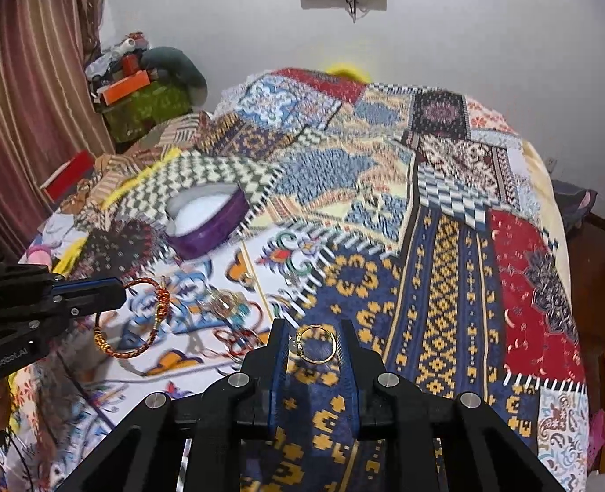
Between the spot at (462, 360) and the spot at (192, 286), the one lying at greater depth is the spot at (192, 286).
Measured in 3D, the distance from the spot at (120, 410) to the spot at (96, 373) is 4.1 centimetres.
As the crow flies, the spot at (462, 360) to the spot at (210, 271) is 19.8 centimetres.
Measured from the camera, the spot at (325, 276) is 20.0 centimetres away.
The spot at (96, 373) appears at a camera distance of 12.9 centimetres.
